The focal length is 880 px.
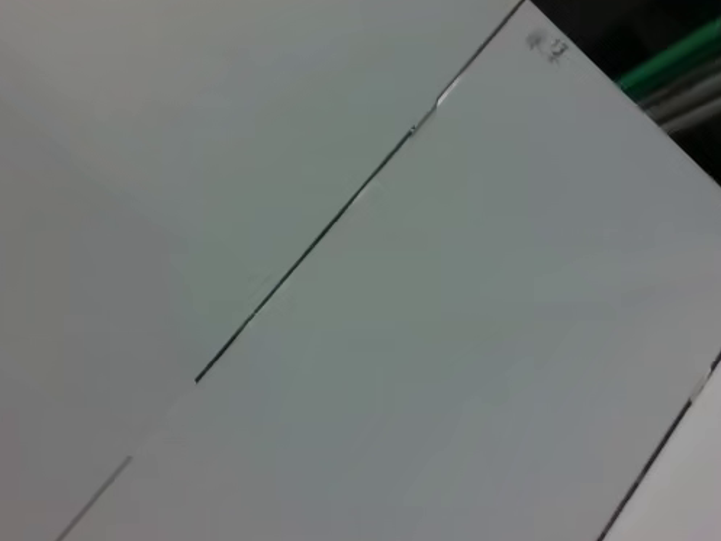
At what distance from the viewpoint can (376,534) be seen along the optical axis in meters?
0.783

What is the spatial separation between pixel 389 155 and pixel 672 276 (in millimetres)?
306

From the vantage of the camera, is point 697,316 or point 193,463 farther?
point 697,316

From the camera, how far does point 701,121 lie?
2.339 m

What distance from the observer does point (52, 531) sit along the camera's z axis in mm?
718

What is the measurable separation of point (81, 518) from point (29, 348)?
14.7 centimetres

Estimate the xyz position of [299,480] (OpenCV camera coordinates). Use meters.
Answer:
(-0.054, 0.186, 0.771)

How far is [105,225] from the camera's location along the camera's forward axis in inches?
29.65

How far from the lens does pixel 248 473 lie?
0.761m

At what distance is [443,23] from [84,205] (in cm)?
37.4

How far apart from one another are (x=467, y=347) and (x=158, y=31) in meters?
0.398

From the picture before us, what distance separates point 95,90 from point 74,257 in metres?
0.146

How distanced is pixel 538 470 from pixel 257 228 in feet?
1.131

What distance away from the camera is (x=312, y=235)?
796 mm

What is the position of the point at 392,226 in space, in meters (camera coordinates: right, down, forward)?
(0.030, -0.040, 0.814)

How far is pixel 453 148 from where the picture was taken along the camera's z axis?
835 mm

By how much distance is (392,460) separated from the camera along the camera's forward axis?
792mm

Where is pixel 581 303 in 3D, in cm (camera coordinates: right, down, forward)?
(21.2, 3.2, 84.7)

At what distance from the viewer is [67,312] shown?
738mm
